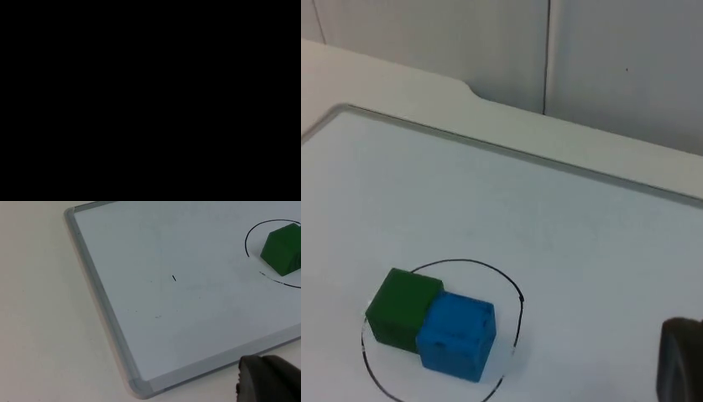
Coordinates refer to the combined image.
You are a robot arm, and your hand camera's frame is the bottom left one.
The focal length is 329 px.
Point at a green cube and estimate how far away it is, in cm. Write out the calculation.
Pixel: (283, 250)
Opposite edges: (280, 228), (280, 275)
Apparent span = 275 - 228 = 47 px
True span ≈ 7.0 cm
Depth = focal length * true span / apparent span = 329 * 7.0 / 47 = 49.0 cm
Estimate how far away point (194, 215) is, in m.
0.601
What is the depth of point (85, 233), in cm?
58.3
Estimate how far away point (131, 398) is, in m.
0.389
